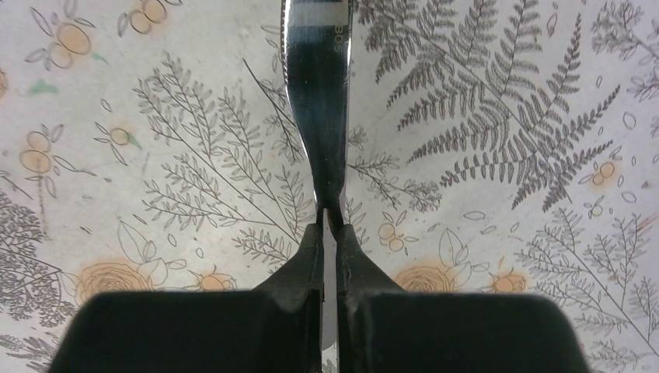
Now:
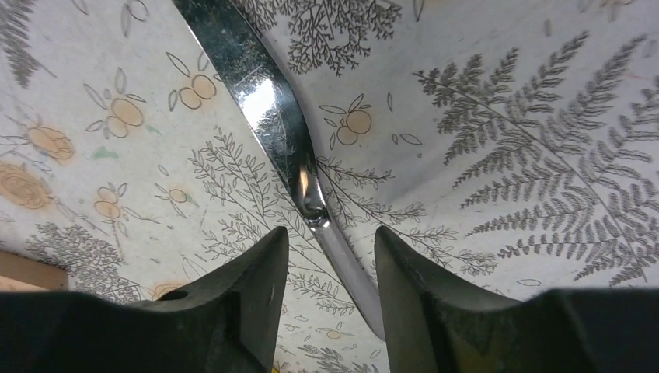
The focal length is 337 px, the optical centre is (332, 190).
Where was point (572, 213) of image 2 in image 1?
[493, 129]
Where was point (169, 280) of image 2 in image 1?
[101, 258]
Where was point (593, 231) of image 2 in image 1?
[514, 148]
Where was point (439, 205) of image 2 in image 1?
[378, 128]
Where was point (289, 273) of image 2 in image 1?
[238, 230]
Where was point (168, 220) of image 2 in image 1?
[106, 170]
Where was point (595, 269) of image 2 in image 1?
[527, 192]
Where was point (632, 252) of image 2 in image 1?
[551, 169]
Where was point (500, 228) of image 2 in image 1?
[436, 150]
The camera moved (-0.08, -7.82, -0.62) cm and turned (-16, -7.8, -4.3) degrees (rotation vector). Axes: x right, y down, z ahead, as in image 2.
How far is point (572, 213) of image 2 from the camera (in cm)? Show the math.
In image 1: (493, 129)
Lens distortion: small
Without the rotation = (493, 129) rotated by (16, 7.8, 4.3) degrees = (582, 31)
Shift in y = 31 - 213 = -182 px
Pixels from centre = 31 - 190 = -159 px
Depth = (focal length × move down - pixels from centre × move ahead) / shift = (337 × (-7.82) - (-159) × (-0.62)) / (-182) = (-2635.34 - 98.58) / (-182) = -2733.92 / (-182) = 15.0 cm
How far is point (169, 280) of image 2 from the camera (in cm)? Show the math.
In image 1: (101, 258)
Lens distortion: small
Without the rotation = (101, 258) rotated by (16, 7.8, 4.3) degrees = (164, 147)
Shift in y = 147 - 280 = -133 px
Pixels from centre = 147 - 190 = -43 px
Depth = (focal length × move down - pixels from centre × move ahead) / shift = (337 × (-7.82) - (-43) × (-0.62)) / (-133) = (-2635.34 - 26.66) / (-133) = -2662 / (-133) = 20.0 cm
